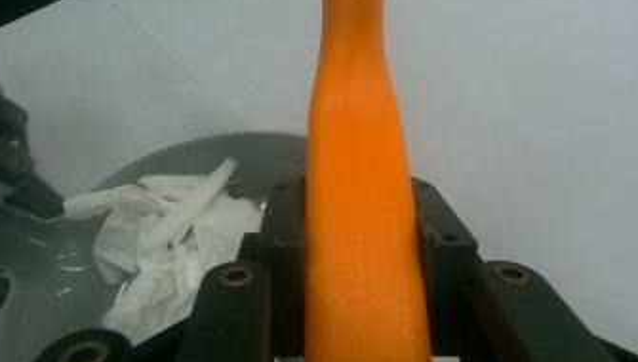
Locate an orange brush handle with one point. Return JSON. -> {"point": [357, 101]}
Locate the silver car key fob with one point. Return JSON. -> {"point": null}
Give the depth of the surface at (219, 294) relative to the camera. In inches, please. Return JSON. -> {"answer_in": 2.6}
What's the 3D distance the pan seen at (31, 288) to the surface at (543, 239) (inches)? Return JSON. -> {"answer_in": 8.7}
